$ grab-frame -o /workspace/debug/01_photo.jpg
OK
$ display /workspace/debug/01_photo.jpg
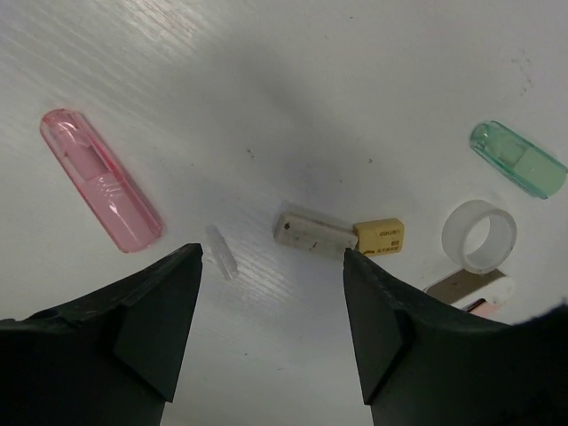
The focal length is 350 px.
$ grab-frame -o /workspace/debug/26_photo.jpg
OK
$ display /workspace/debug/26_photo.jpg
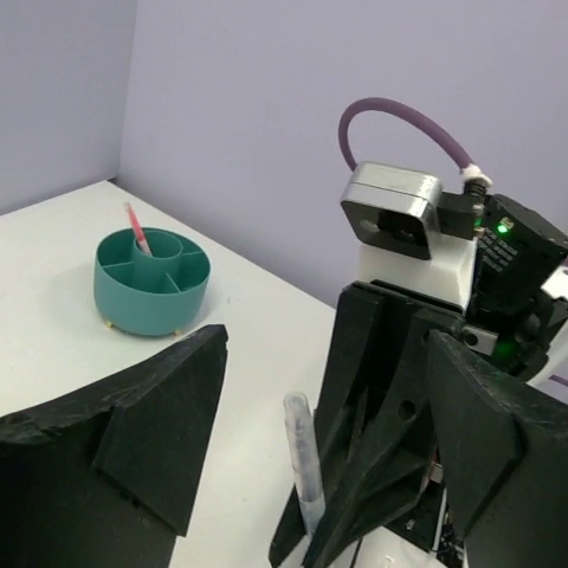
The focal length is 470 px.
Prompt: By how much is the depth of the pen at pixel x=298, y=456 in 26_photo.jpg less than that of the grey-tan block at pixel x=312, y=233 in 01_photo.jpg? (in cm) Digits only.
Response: 4.9

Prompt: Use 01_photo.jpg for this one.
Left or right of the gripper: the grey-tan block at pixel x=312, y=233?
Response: right

